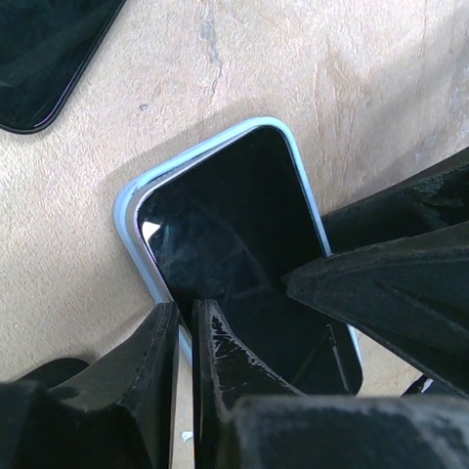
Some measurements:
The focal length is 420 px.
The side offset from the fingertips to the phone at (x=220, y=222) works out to 1.1cm to the right.
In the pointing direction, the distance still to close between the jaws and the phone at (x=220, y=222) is 2.8cm.
